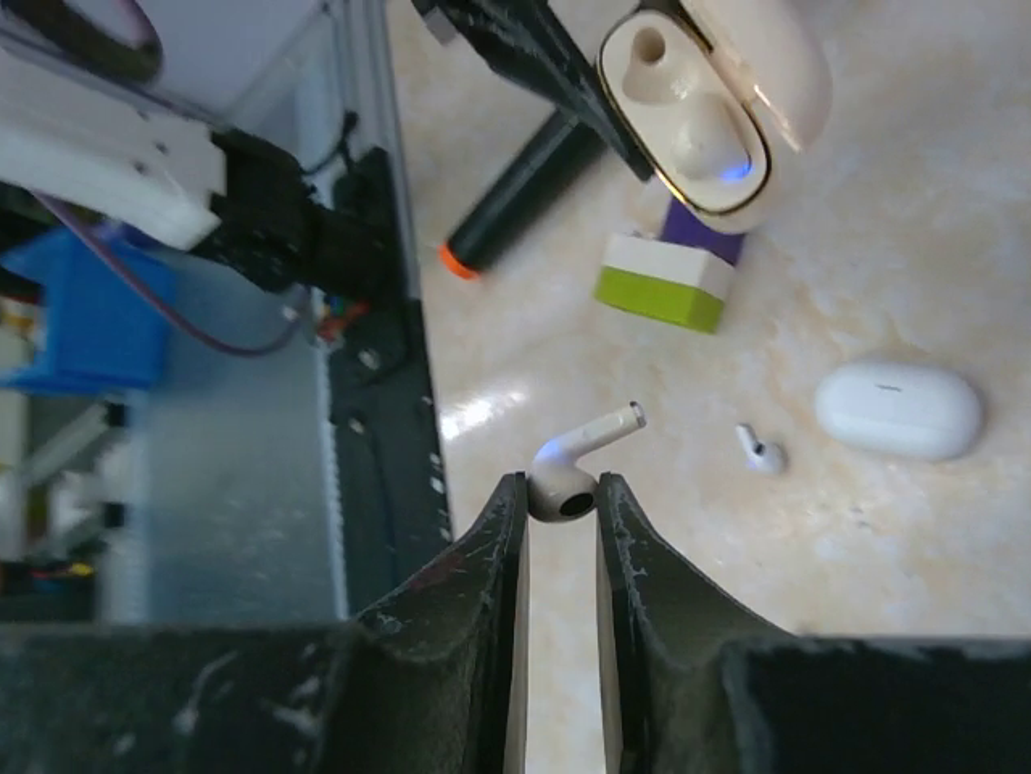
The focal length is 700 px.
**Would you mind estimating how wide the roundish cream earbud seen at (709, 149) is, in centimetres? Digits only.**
1.3

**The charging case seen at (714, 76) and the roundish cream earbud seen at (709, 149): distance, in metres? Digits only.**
0.015

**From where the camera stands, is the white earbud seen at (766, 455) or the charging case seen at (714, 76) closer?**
charging case

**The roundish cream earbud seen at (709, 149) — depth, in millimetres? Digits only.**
144

